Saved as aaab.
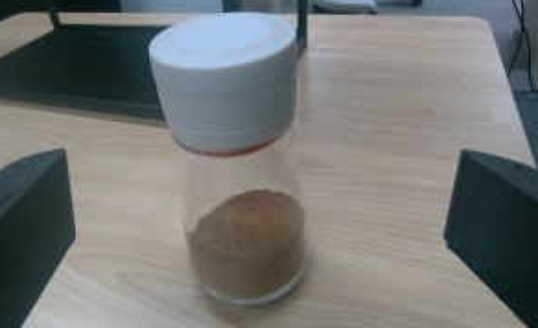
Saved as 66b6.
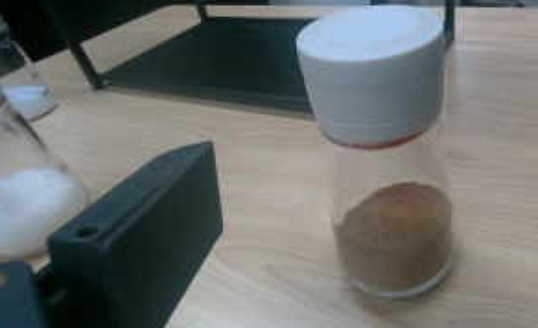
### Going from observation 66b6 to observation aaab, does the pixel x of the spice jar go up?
no

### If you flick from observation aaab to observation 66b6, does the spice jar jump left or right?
right

